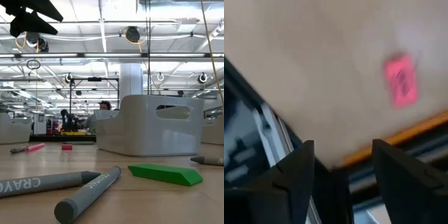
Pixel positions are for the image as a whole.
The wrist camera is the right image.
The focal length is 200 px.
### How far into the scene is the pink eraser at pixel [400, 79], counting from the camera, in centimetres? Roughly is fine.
18 cm.

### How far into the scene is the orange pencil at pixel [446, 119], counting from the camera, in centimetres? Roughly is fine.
21 cm.

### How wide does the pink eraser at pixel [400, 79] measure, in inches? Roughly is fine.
1 in, roughly.

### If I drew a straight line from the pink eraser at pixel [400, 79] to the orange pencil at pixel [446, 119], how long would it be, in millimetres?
That's roughly 72 mm.

